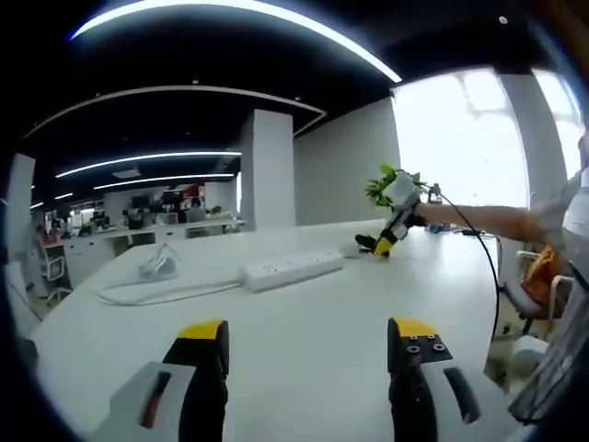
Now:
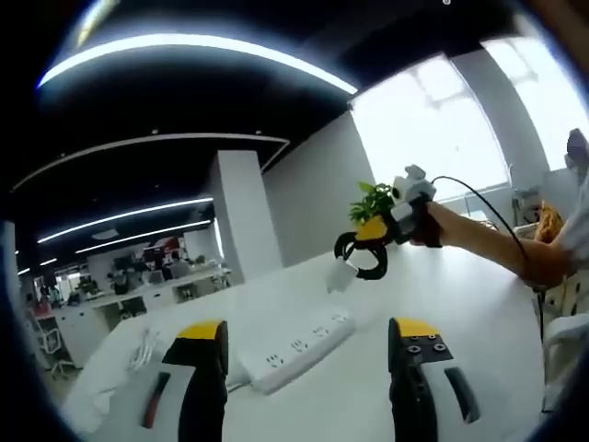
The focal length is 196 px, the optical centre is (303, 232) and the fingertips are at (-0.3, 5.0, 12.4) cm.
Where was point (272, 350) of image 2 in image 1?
[269, 263]
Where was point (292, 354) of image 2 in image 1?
[285, 268]
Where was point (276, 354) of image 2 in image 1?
[272, 265]
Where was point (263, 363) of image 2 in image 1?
[260, 269]
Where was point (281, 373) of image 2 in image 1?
[272, 279]
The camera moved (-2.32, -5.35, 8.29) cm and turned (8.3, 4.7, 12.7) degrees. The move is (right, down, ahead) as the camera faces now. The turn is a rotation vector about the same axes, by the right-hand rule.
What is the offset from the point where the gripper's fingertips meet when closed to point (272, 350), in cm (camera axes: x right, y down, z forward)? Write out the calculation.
In image 1: (269, 263)
Lens distortion: too large to triangulate
Estimated depth ≈ 24.8 cm
Right of the camera ≈ -4.5 cm
Down from the camera ≈ 17.4 cm
Offset = (right, down, depth) - fingertips = (-4.5, 17.4, 24.8) - (-0.3, 5.0, 12.4) = (-4.2, 12.4, 12.4) cm
Between the fingers? no
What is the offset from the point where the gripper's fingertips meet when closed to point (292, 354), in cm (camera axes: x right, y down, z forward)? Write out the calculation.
In image 1: (285, 268)
Lens distortion: too large to triangulate
Estimated depth ≈ 23.5 cm
Right of the camera ≈ -1.6 cm
Down from the camera ≈ 17.2 cm
Offset = (right, down, depth) - fingertips = (-1.6, 17.2, 23.5) - (-0.3, 5.0, 12.4) = (-1.3, 12.2, 11.1) cm
Between the fingers? no
